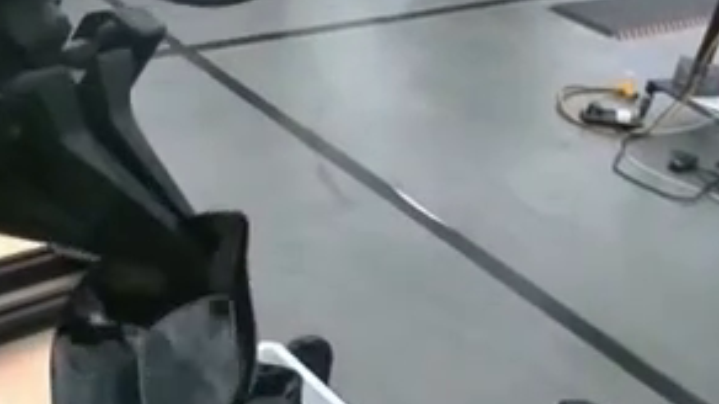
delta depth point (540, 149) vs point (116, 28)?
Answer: Depth difference is 259 centimeters.
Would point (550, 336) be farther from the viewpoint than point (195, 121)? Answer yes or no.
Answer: No.
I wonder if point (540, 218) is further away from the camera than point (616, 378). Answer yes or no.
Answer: Yes.
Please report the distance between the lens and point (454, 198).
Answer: Around 248 centimeters.
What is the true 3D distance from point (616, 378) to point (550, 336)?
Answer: They're about 19 centimeters apart.
